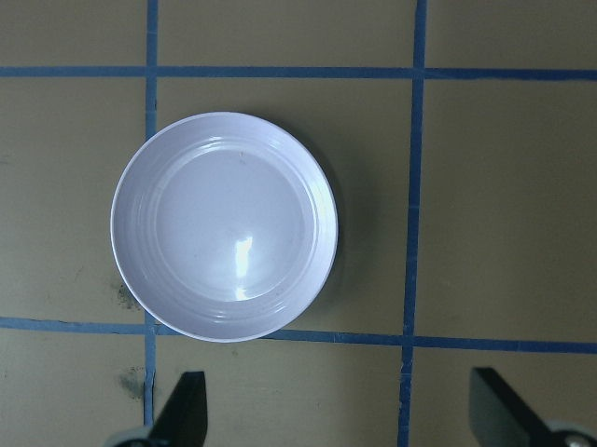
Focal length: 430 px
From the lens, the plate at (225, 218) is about 40 cm away.
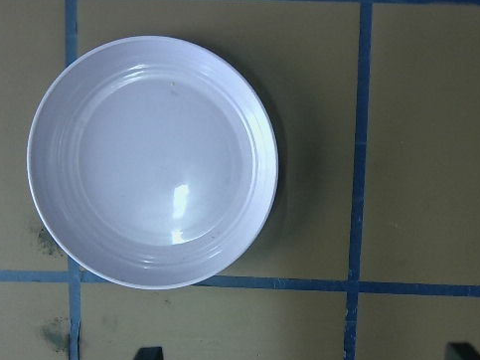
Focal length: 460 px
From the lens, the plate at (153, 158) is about 39 cm away.
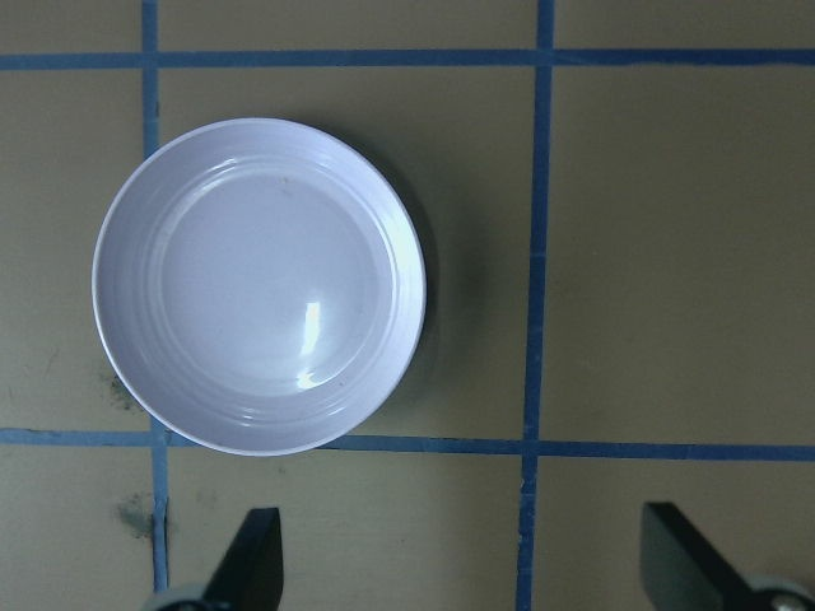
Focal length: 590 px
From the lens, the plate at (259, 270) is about 37 cm away.
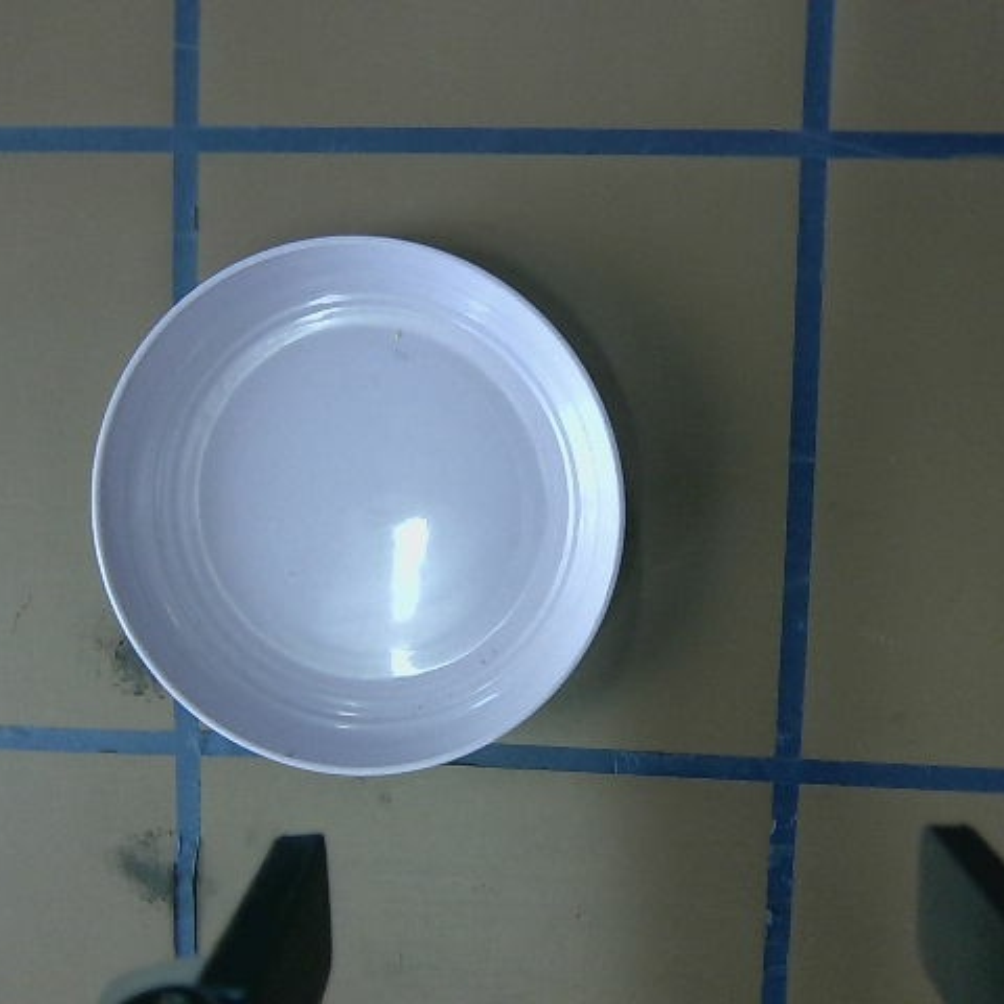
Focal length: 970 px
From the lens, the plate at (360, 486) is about 38 cm away.
